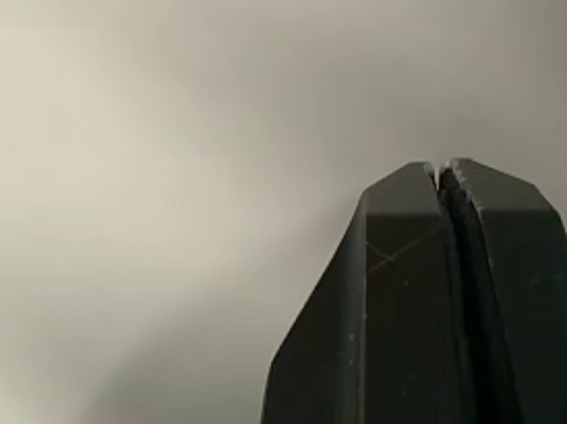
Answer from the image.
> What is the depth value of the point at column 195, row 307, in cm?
10.6
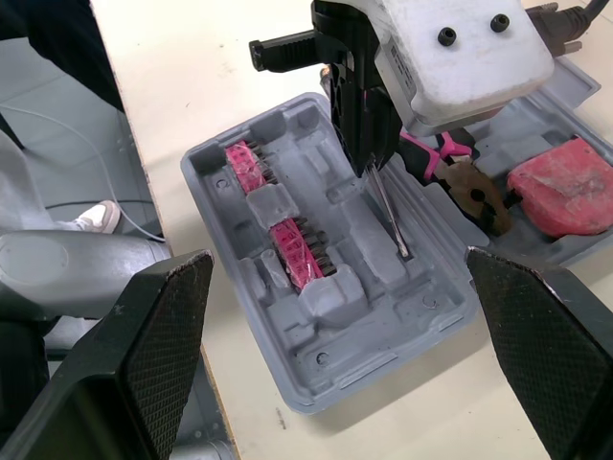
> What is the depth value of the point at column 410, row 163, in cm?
25.0
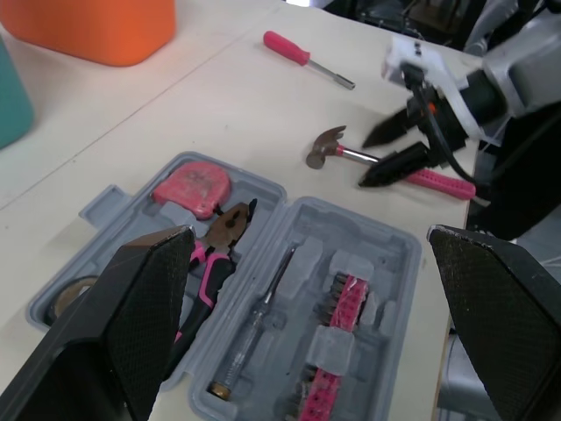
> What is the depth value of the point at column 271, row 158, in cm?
38.1
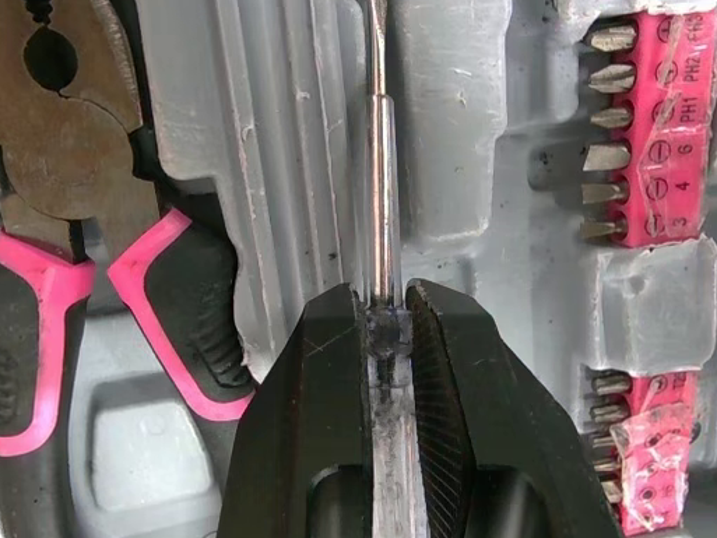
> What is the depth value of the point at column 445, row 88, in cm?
10.3
